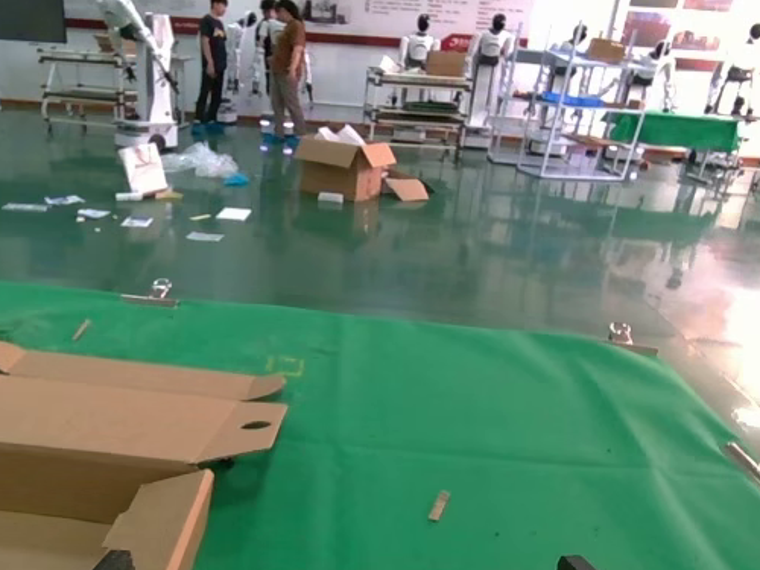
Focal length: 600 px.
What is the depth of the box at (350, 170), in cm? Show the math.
True size ~ 55.7 cm
Edges: (303, 166), (382, 173)
Size in the image = sqrt((382 - 303)**2 + (173 - 166)**2) = 79 px
Distance from the camera = focal length * true size / size in the image = 600 * 55.7 / 79 = 423.0 cm
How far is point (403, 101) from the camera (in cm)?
540.8
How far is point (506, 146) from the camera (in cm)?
549.1
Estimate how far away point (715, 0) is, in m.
4.93
